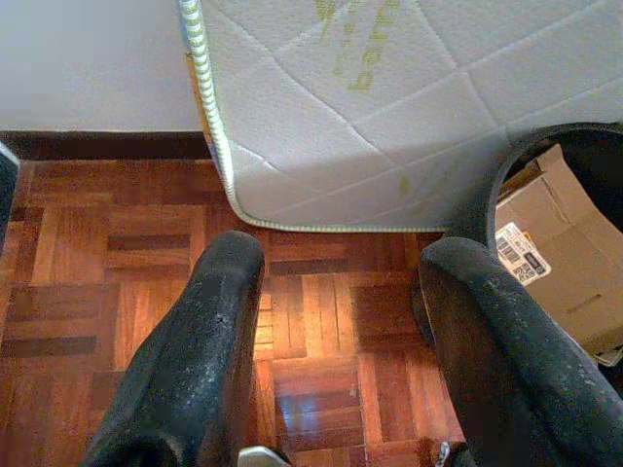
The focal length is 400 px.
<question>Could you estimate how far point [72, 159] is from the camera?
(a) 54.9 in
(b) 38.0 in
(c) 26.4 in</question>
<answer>c</answer>
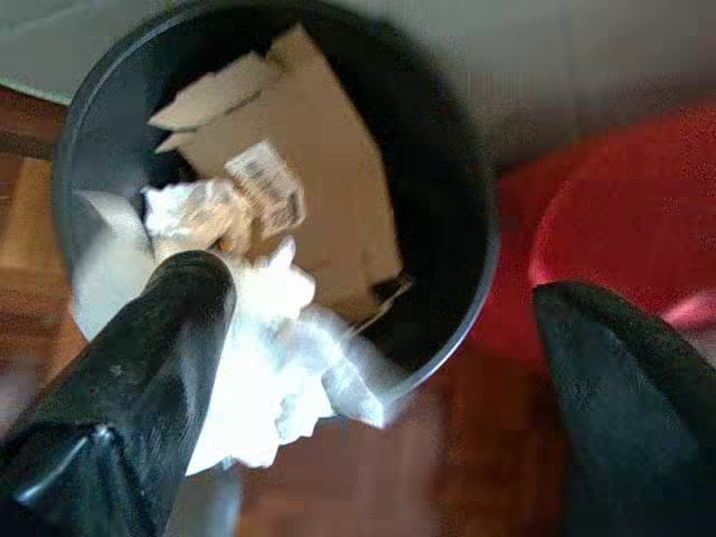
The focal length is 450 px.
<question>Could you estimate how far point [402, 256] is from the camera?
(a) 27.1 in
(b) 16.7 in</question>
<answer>b</answer>
